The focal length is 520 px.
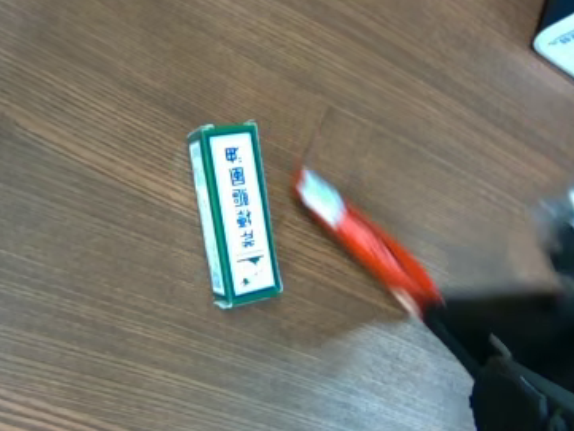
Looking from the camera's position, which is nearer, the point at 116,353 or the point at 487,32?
the point at 116,353

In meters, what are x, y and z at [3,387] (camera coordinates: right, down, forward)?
(-0.141, 0.086, 0.243)

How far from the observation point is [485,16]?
0.39 m

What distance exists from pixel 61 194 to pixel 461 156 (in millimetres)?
268

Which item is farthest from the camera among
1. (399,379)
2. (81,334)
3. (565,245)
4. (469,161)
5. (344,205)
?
(469,161)

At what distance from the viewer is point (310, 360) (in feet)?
1.05

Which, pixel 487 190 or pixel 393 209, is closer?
pixel 393 209

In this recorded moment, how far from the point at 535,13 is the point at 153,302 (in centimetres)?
35.4

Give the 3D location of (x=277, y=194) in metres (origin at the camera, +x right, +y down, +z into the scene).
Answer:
(-0.007, -0.012, 0.312)

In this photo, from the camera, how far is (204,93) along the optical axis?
0.29 metres

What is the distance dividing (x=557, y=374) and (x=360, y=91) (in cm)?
19.3

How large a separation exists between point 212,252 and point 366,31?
0.589 ft

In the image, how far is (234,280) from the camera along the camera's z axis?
0.880 feet

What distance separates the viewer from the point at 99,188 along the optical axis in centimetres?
26.5

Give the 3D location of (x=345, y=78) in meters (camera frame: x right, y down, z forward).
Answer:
(0.036, -0.087, 0.335)

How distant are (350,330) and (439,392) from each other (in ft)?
0.28

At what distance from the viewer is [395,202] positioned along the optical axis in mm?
350

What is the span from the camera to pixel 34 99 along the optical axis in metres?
0.25

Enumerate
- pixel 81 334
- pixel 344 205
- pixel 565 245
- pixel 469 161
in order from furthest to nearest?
pixel 469 161
pixel 344 205
pixel 81 334
pixel 565 245

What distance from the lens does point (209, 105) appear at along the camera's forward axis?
0.29m

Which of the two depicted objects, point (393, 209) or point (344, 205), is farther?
point (393, 209)

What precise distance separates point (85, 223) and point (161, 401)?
10.6 cm

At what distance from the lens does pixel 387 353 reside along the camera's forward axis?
13.59 inches
